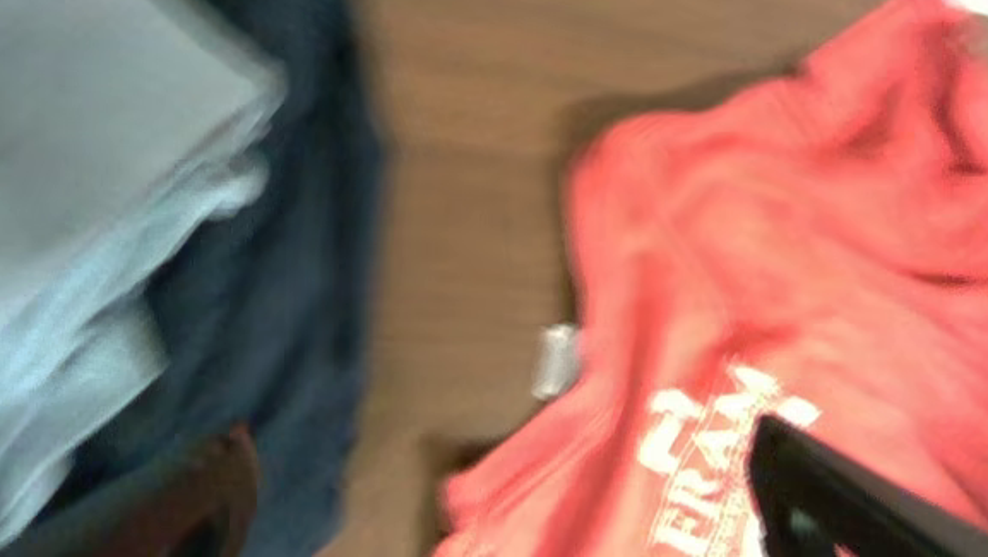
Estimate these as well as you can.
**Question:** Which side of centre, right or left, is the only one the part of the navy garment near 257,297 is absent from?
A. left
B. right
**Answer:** B.

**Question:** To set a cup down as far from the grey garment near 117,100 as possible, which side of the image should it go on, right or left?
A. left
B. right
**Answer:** B.

